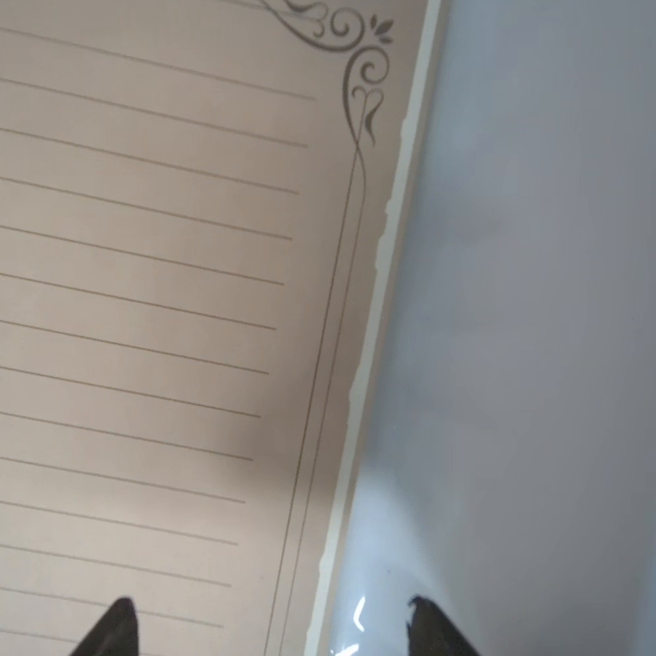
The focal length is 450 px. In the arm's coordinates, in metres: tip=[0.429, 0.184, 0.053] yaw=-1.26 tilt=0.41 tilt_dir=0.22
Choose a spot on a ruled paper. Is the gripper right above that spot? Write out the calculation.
Ruled paper: pixel (53, 180)
Spot straight below the gripper: (268, 540)
Offset right in the picture ≈ -0.059 m
Offset up in the picture ≈ 0.095 m
Picture right, in the arm's axes = (cos(yaw), sin(yaw)) = (cos(-1.26), sin(-1.26)) = (0.306, -0.952)
Picture up, in the arm's axes = (-sin(yaw), cos(yaw)) = (0.952, 0.306)
Move = offset right × picture right + offset up × picture up = -0.059 × (0.306, -0.952) + 0.095 × (0.952, 0.306) = (0.072, 0.085) m
Target = tip + move = (0.429, 0.184) + (0.072, 0.085) = (0.501, 0.269) m
Distance to move = √(0.072² + 0.085²) = 0.111 m
Lined up (within 0.02 m)? 0.111 ≥ 0.02, so no
